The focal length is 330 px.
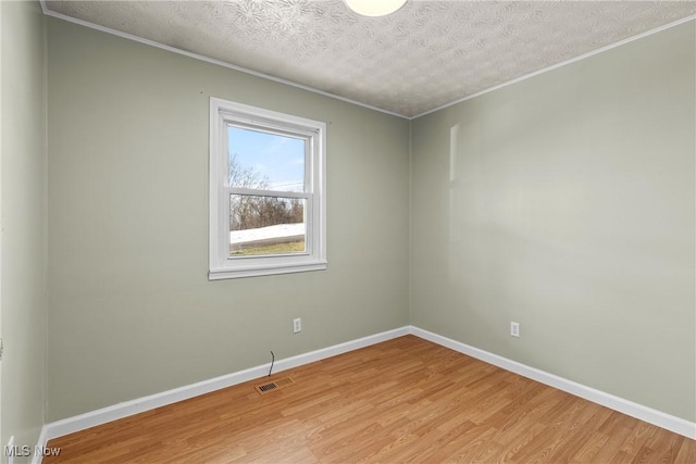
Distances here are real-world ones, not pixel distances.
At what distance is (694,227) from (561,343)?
3.80ft

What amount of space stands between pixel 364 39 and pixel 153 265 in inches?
82.8

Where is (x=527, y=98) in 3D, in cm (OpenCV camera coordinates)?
(150, -111, 279)

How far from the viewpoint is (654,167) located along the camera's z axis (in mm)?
2150

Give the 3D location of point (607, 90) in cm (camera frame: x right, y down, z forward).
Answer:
(182, -99, 234)

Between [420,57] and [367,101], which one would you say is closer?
[420,57]

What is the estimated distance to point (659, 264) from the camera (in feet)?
7.02

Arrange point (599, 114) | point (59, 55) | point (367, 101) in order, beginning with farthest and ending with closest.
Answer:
point (367, 101)
point (599, 114)
point (59, 55)

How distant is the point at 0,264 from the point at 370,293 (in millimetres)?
2833

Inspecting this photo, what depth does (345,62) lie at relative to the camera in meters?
2.55

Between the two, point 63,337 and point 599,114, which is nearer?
point 63,337

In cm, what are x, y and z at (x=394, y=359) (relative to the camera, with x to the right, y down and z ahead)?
(44, 121, 317)

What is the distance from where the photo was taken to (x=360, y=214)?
3.45 meters

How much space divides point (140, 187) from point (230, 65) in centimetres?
116

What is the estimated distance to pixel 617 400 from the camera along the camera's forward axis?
2307 millimetres

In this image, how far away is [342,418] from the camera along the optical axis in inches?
87.1

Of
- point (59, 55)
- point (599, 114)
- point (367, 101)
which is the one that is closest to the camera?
point (59, 55)

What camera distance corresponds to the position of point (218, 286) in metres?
2.57

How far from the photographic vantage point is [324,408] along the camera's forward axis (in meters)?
2.34

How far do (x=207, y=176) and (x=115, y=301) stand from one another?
3.40 feet

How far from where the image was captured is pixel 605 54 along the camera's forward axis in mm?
2346

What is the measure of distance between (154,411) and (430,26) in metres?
3.10

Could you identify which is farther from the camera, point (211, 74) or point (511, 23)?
point (211, 74)
